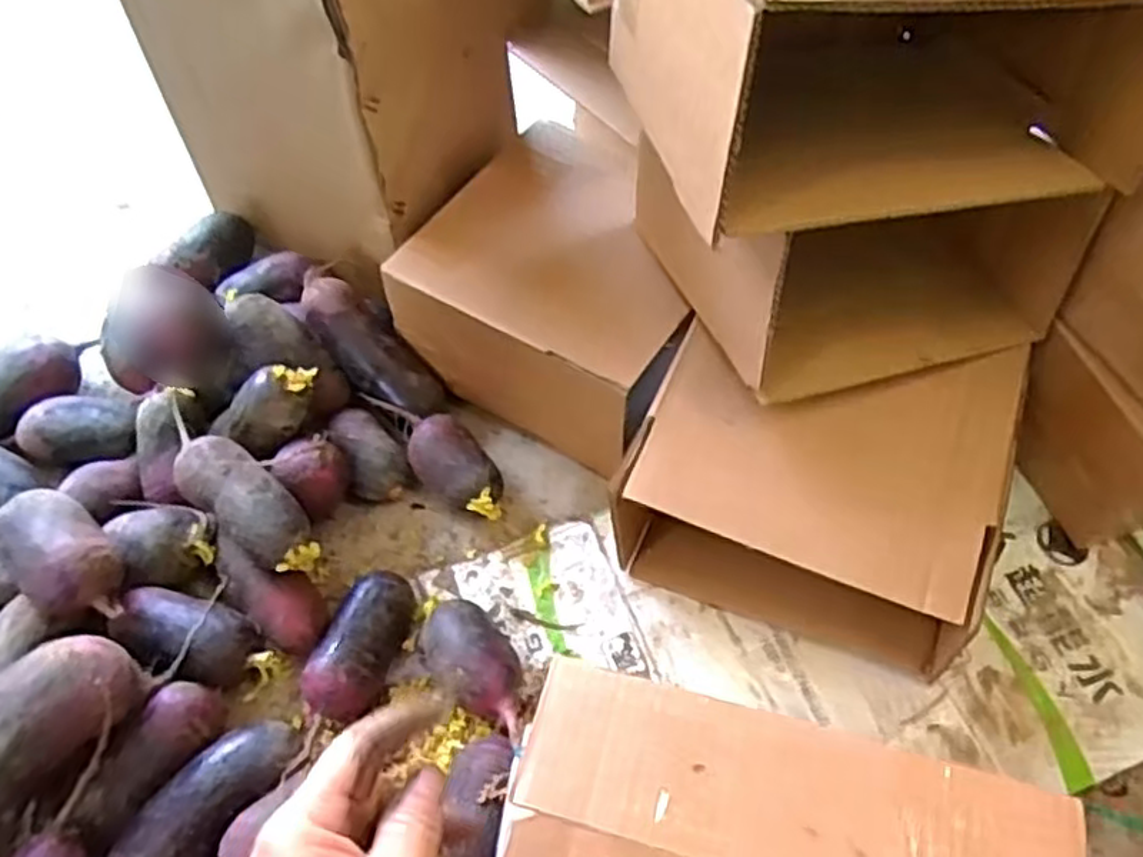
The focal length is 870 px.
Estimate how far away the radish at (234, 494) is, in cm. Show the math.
Edge pixels: (184, 441), (292, 548)
True size ≈ 12.4 cm
Size in the image = √((292 − 184)² + (548 − 441)²) = 152 px
Distance = focal length × true size ÷ size in the image = 870 × 12.4 ÷ 152 = 71.0 cm
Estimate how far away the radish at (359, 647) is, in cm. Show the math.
Edge pixels: (390, 571), (323, 719)
True size ≈ 13.0 cm
Size in the image = √((390 − 323)² + (719 − 571)²) = 162 px
Distance = focal length × true size ÷ size in the image = 870 × 13.0 ÷ 162 = 69.8 cm
